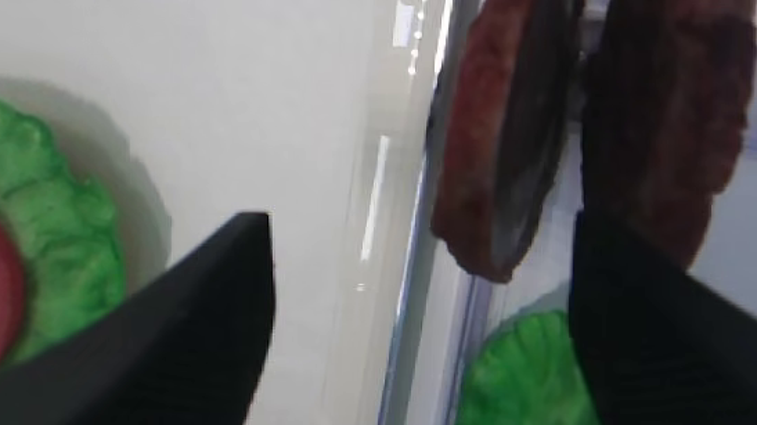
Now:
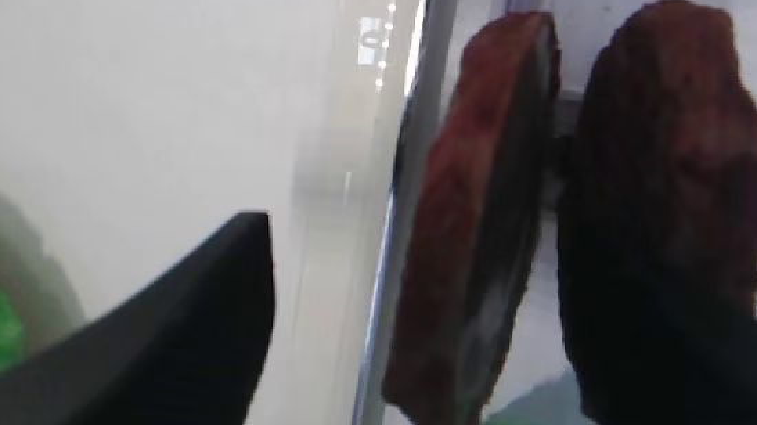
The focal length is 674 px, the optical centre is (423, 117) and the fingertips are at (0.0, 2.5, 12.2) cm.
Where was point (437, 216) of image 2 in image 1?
[475, 74]
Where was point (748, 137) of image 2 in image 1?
[736, 3]
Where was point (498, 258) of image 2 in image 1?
[527, 128]
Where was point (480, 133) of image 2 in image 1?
[513, 7]
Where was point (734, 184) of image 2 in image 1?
[722, 40]
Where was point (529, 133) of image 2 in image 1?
[554, 26]
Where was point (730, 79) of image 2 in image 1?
out of view
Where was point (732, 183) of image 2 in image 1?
[721, 39]
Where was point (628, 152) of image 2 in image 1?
[640, 42]
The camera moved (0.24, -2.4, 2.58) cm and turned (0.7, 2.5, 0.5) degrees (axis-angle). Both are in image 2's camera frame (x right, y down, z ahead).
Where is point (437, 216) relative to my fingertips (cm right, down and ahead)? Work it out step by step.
Match in image 1: (475, 74)
Lens distortion: small
Corrected for the turn = (475, 74) rotated by (-0.7, -2.5, -0.5) degrees = (445, 82)
Disparity in y = 82 - 216 = -134 px
Pixels from centre = 82 - 117 = -35 px
Depth = (focal length * move down - pixels from centre * move ahead) / disparity = (674 * (-2.4) - (-35) * 2.58) / (-134) = (-1617.6 - (-90.3)) / (-134) = -1527.3 / (-134) = 11.4 cm
Right of the camera = (x - centre x) * depth / focal length = (437 - 423) * 11.4 / 674 = 0.2 cm
Down from the camera = (y - centre y) * depth / focal length = (216 - 117) * 11.4 / 674 = 1.7 cm
Offset = (right, down, depth) - fingertips = (0.2, 1.7, 11.4) - (0.0, 2.5, 12.2) = (0.2, -0.8, -0.8) cm
Between the fingers? maybe
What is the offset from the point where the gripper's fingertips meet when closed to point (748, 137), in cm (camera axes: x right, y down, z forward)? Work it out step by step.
Match in image 1: (736, 3)
Lens distortion: small
Corrected for the turn = (736, 3) rotated by (-0.7, -2.5, -0.5) degrees = (699, 11)
Disparity in y = 11 - 137 = -126 px
Pixels from centre = 11 - 117 = -106 px
Depth = (focal length * move down - pixels from centre * move ahead) / disparity = (674 * (-2.4) - (-106) * 2.58) / (-126) = (-1617.6 - (-273.48)) / (-126) = -1344.12 / (-126) = 10.7 cm
Right of the camera = (x - centre x) * depth / focal length = (748 - 423) * 10.7 / 674 = 5.2 cm
Down from the camera = (y - centre y) * depth / focal length = (137 - 117) * 10.7 / 674 = 0.3 cm
Offset = (right, down, depth) - fingertips = (5.2, 0.3, 10.7) - (0.0, 2.5, 12.2) = (5.2, -2.2, -1.5) cm
Between the fingers? no
